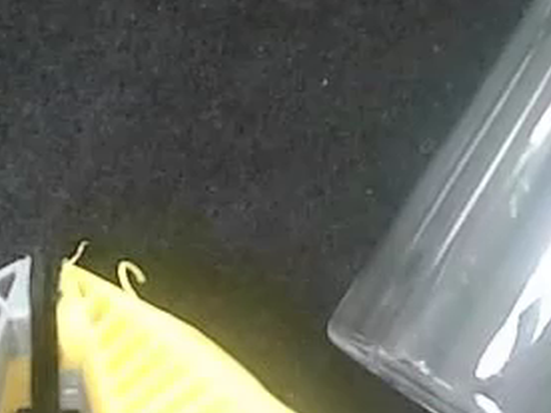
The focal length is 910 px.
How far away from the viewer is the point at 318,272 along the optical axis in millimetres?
140

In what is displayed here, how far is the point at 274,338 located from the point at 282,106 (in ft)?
0.114

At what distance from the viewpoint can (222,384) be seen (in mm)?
100

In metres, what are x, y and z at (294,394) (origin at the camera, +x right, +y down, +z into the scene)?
(0.003, 0.028, 0.140)

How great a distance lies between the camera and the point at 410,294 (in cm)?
11.7

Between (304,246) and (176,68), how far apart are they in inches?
1.30

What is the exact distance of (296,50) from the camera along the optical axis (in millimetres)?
139

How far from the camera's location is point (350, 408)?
0.463 ft

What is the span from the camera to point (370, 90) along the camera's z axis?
0.465ft

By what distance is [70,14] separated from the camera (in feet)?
0.429

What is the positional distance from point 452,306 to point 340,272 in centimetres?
2.9

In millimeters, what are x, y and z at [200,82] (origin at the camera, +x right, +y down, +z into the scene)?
(-11, -19, 136)

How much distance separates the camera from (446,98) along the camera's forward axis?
14.4 centimetres

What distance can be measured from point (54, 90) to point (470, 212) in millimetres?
60

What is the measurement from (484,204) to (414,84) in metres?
0.034

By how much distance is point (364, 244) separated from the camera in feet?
0.464

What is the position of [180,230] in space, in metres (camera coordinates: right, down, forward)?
(-0.014, 0.004, 0.136)

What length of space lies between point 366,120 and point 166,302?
0.041 meters
